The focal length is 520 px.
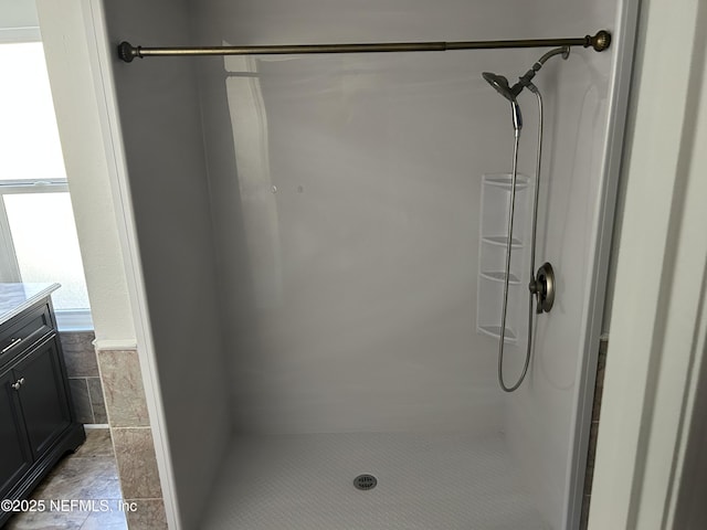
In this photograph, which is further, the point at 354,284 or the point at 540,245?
the point at 354,284

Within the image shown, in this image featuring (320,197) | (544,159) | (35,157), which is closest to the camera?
(544,159)

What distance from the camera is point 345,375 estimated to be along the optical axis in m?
2.63

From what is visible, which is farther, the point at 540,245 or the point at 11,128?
the point at 11,128

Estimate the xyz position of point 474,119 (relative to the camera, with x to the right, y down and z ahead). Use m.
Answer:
(0.52, -0.62, 2.25)

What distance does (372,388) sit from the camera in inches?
104

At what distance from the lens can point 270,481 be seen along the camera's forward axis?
2357mm

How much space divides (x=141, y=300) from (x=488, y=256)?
1490 mm

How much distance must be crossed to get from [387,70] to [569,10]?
2.47 ft

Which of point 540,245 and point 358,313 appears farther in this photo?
point 358,313

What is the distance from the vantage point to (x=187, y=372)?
202 cm

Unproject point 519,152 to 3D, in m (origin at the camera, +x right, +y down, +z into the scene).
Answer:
(0.71, -0.48, 2.23)

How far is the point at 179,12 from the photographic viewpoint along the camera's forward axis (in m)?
2.04

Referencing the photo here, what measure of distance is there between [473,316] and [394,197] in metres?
0.69

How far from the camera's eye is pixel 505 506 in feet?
7.10

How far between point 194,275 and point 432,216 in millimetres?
1064

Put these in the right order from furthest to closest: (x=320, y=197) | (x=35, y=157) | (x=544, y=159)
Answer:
(x=35, y=157) > (x=320, y=197) > (x=544, y=159)

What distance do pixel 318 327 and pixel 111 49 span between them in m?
1.51

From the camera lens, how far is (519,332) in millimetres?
2334

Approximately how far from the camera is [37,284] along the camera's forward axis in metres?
2.69

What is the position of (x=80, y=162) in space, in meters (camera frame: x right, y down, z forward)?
(-0.80, -0.30, 1.52)

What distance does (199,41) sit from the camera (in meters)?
2.19

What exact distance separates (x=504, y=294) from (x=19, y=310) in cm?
217
